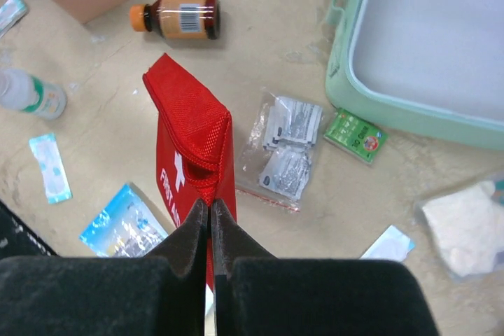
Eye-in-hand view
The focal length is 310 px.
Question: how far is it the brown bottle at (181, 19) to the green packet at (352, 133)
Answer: 9 inches

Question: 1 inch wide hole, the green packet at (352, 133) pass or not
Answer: no

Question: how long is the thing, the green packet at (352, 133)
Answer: 2 inches

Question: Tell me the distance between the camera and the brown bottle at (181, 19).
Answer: 13 inches

